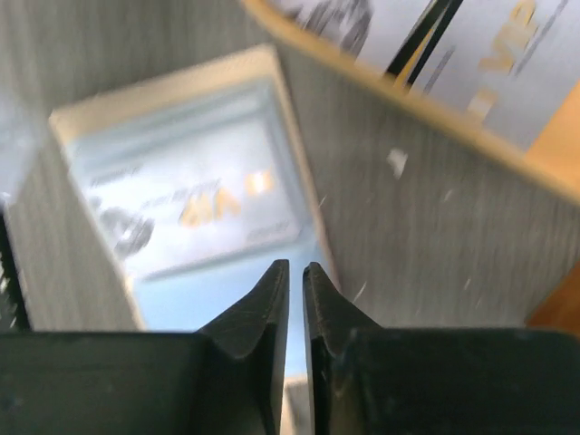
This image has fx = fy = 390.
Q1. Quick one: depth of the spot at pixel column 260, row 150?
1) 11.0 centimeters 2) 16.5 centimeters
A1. 2)

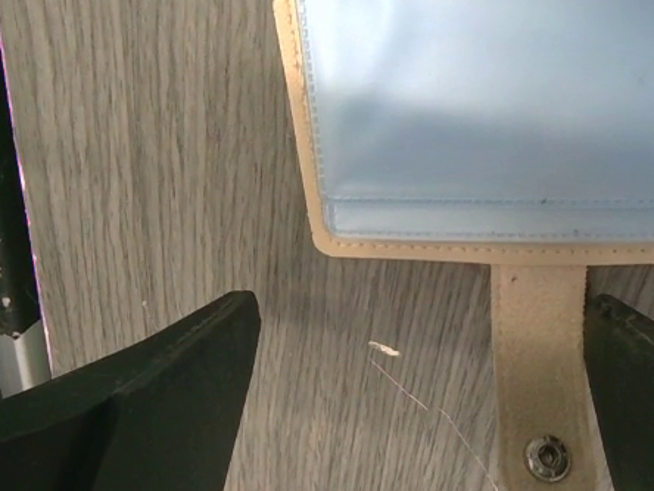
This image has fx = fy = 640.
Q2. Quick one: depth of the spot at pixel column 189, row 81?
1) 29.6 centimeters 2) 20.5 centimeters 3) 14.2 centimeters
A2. 3)

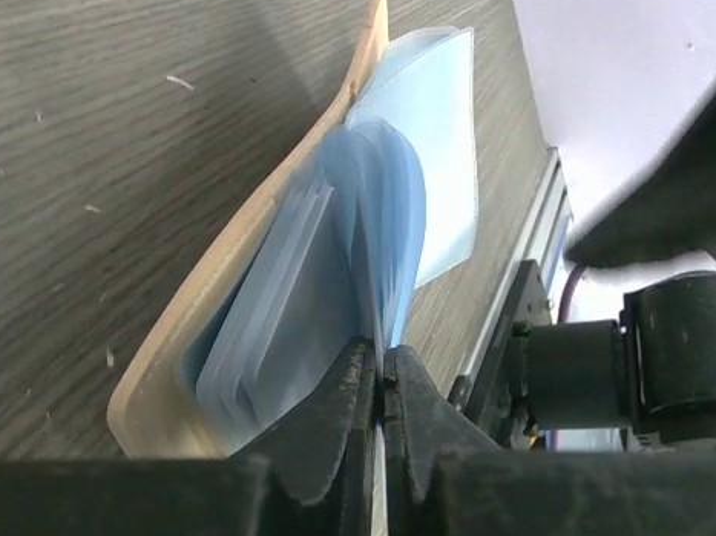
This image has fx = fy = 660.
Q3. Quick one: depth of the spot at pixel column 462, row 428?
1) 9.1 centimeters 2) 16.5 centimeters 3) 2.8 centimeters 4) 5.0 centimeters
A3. 1)

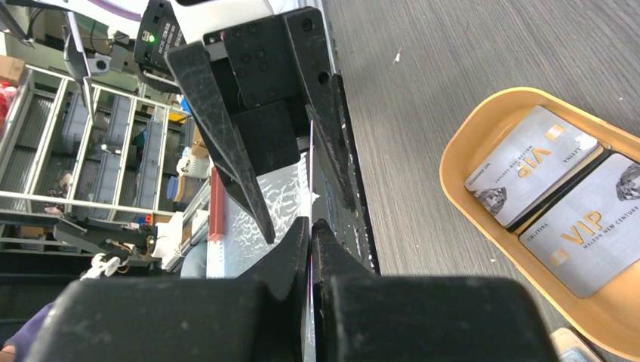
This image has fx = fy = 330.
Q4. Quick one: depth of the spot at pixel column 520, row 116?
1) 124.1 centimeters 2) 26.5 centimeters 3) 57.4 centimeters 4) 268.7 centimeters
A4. 2)

